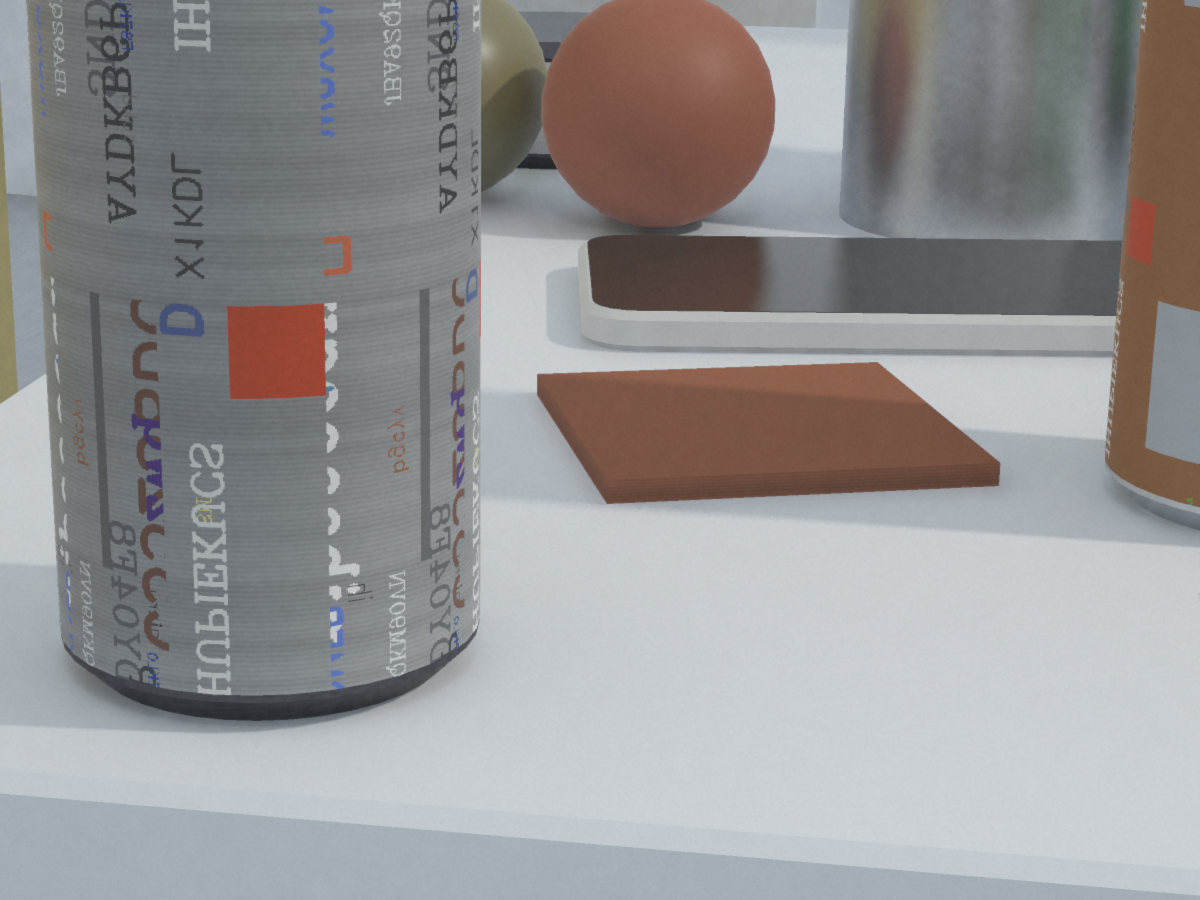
<question>Which one is more in the foreground, the point at 181,321 or the ball seen at 658,110? Answer in JSON.</question>
<answer>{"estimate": "point at 181,321"}</answer>
<question>Is the camera closer to the point at 628,302 than to the tile seen at 758,433? Answer in JSON.</question>
<answer>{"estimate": false}</answer>
<question>Which object has the greater depth, the point at 609,430 or the point at 317,680? Answer in JSON.</question>
<answer>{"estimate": "point at 609,430"}</answer>
<question>The point at 634,318 vs the point at 125,488: how much deeper into the scene is the first? I need it in meters. Answer in JSON.</question>
<answer>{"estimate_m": 0.179}</answer>
<question>Length of the straight line joining the ball seen at 658,110 and the point at 70,541? I need it in meters. Answer in JSON.</question>
<answer>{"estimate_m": 0.281}</answer>
<question>If you stretched a string from the tile seen at 758,433 straight to the point at 317,680, how long would it be? I need it in meters. Answer in JSON.</question>
<answer>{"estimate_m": 0.129}</answer>
<question>Is the point at 70,541 in excess of 0.15 m from the lens? Answer in JSON.</question>
<answer>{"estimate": true}</answer>
